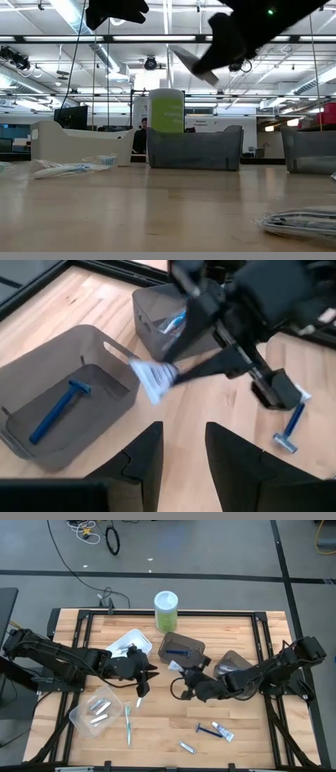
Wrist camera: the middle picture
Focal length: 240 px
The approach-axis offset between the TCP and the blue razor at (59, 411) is 0.225 metres.
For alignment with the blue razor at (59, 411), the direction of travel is left.
